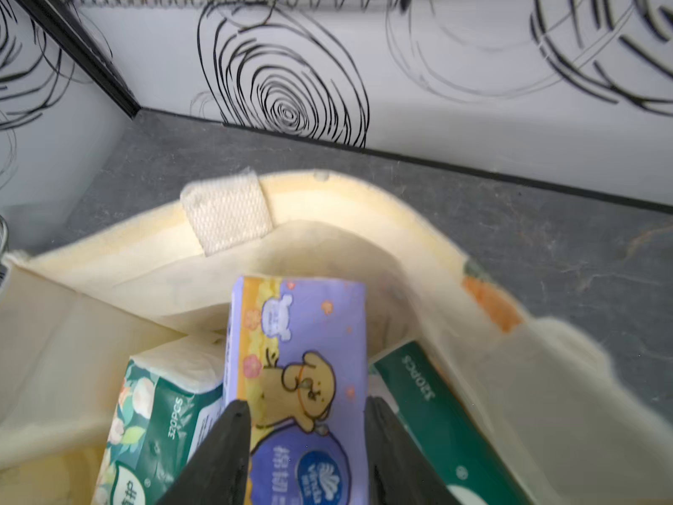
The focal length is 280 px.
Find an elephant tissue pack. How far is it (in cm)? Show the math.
Location: (295, 365)
Opposite edges: (223, 391), (366, 390)
Apparent size = √((366 − 223)² + (391 − 390)²) = 143 px
Physical size ≈ 5.4 cm
Distance = focal length × physical size / apparent size = 280 × 5.4 / 143 = 10.6 cm
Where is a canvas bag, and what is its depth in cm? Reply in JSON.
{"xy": [88, 304], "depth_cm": 15.7}
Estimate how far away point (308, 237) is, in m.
0.157
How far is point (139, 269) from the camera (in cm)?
14.8
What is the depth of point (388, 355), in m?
0.158
